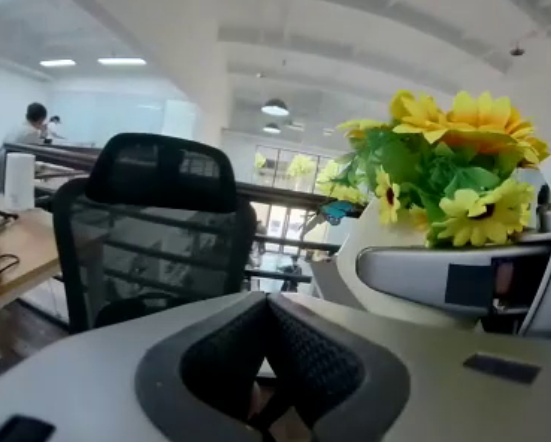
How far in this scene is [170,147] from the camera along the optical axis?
0.471 meters

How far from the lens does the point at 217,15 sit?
2995 mm

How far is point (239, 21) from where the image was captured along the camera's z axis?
10.532ft

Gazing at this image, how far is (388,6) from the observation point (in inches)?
91.19

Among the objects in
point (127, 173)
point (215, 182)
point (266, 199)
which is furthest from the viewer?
point (266, 199)

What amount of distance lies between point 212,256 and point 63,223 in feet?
1.197

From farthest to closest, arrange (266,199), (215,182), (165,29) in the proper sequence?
1. (165,29)
2. (266,199)
3. (215,182)

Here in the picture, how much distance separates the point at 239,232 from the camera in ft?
2.006

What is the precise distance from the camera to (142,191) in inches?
18.39

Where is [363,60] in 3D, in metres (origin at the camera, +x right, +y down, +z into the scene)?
(1.965, -3.372, 3.919)

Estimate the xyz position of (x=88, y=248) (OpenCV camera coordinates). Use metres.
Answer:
(-0.413, 0.077, 0.417)

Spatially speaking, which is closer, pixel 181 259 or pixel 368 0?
pixel 181 259

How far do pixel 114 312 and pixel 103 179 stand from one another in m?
0.308

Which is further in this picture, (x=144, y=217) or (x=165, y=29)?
(x=165, y=29)

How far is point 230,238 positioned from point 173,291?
201 millimetres

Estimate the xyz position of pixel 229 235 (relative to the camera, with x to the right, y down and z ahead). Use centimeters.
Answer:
(-12.3, 4.0, 59.9)

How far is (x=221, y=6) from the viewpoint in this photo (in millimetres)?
2738

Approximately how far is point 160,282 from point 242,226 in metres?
0.256

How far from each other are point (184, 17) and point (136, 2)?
125.0 cm

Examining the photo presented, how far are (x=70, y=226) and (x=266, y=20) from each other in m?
4.564

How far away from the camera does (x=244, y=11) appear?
287.2 centimetres

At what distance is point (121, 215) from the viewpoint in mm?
454

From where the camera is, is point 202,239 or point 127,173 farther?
point 202,239
